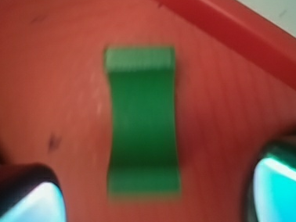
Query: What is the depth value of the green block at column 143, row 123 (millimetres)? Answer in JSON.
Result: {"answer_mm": 129}
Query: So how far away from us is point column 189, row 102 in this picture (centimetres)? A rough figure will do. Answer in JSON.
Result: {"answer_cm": 14}
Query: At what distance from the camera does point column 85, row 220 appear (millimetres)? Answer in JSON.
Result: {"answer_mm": 143}
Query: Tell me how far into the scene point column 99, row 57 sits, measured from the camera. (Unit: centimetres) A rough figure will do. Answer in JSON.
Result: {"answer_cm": 14}
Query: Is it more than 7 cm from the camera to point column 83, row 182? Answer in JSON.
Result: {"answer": true}
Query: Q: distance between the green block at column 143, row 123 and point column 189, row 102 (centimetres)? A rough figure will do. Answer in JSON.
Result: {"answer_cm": 3}
